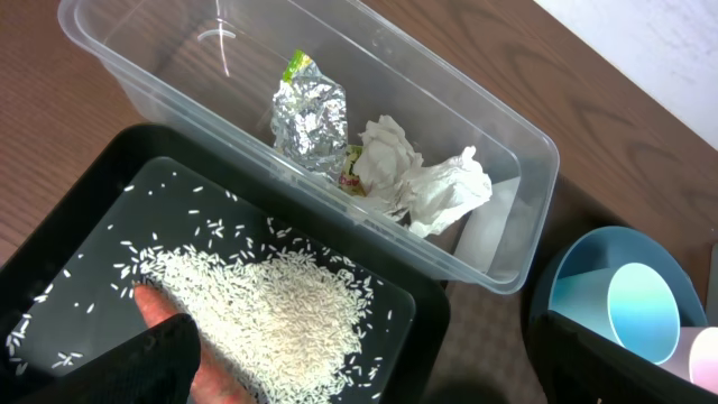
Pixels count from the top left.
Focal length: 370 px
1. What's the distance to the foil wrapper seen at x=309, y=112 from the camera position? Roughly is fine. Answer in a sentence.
The foil wrapper seen at x=309, y=112 is at a depth of 29 centimetres.
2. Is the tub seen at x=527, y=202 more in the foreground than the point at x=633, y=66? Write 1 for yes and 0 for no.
1
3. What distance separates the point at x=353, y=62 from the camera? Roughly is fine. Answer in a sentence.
The distance from the camera to the point at x=353, y=62 comes out to 29 centimetres.
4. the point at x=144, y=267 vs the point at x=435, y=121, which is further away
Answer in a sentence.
Comparing the point at x=435, y=121 and the point at x=144, y=267, the more distant object is the point at x=435, y=121.
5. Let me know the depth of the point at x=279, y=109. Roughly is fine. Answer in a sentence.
The point at x=279, y=109 lies at roughly 29 centimetres from the camera.
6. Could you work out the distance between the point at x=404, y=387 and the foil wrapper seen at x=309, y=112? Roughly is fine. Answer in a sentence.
A string stretched from the point at x=404, y=387 to the foil wrapper seen at x=309, y=112 would measure 23 centimetres.
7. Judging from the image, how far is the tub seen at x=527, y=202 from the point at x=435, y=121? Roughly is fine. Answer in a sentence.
The tub seen at x=527, y=202 and the point at x=435, y=121 are 10 centimetres apart.
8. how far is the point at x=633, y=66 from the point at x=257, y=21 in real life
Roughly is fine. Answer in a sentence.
The real-world distance between the point at x=257, y=21 and the point at x=633, y=66 is approximately 48 centimetres.
